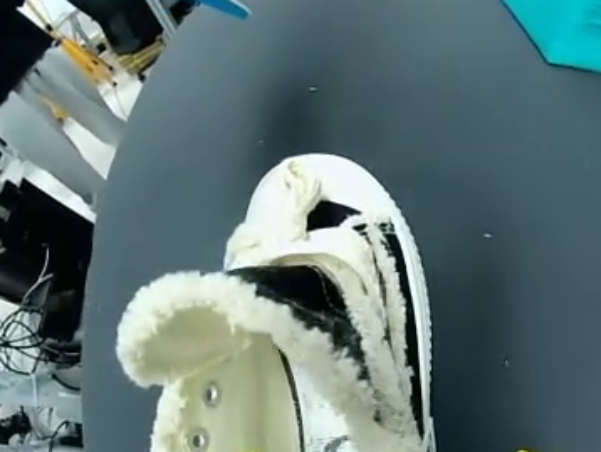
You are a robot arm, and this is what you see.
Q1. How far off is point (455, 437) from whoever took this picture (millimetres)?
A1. Judging by eye, point (455, 437) is 151 millimeters from the camera.

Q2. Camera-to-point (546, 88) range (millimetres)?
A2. The depth of point (546, 88) is 248 millimeters.

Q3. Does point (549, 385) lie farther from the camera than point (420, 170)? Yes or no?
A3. no

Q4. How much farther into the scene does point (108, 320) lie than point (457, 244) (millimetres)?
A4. Point (108, 320) is more remote from the camera than point (457, 244) by 59 millimeters.

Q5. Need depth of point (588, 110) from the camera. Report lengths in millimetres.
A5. The distance from the camera to point (588, 110) comes out to 228 millimeters.

